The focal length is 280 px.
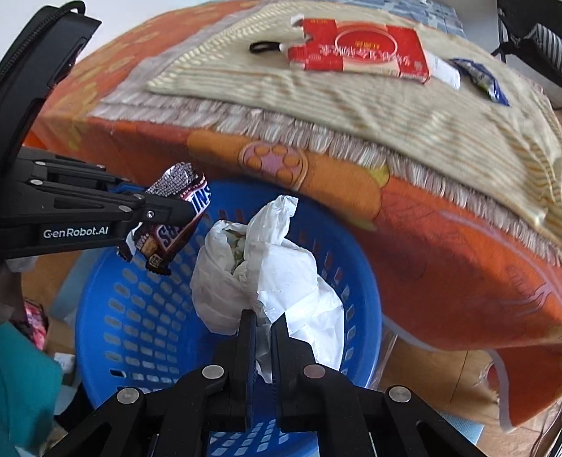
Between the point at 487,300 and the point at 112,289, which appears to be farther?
the point at 112,289

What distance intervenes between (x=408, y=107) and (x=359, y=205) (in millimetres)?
124

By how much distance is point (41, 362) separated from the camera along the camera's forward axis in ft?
0.876

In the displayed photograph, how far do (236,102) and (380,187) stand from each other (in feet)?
0.489

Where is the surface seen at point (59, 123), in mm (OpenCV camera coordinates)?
(-358, -183, 321)

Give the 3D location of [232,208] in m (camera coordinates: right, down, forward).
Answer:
(-0.048, -0.020, 0.273)

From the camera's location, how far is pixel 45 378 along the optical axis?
0.840 ft

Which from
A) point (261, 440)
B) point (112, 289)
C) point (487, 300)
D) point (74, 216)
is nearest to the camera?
point (74, 216)

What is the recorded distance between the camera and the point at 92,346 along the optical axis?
0.590 feet

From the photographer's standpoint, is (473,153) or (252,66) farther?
(252,66)

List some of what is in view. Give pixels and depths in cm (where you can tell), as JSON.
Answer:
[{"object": "blue snack packet", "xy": [482, 76]}, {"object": "white plastic bag", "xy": [287, 289], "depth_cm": 12.2}, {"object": "wrapper", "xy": [172, 229], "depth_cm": 17.9}, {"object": "folding chair", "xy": [560, 47]}]

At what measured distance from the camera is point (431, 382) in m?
0.353

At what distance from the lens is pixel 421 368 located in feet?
1.206

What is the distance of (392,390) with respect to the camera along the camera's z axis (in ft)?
0.216

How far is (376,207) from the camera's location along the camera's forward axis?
0.558 ft

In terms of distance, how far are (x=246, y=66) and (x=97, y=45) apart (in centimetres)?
74.8

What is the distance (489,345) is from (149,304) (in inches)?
14.97

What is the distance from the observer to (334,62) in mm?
235
